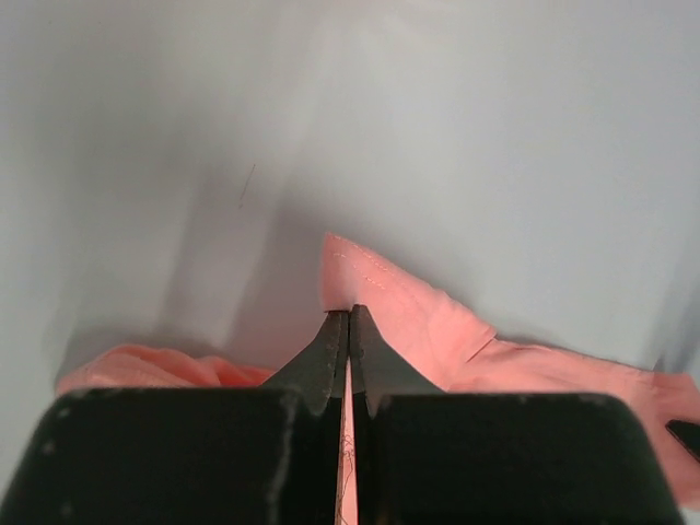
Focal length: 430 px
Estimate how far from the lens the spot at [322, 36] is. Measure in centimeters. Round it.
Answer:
approximately 23 centimeters
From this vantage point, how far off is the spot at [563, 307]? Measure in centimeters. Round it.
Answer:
approximately 37 centimeters
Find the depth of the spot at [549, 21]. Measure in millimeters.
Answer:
approximately 311 millimeters
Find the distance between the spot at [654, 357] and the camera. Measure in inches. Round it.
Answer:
approximately 18 inches
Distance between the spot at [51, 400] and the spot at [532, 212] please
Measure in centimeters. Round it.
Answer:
approximately 33 centimeters
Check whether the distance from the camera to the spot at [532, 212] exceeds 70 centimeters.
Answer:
no
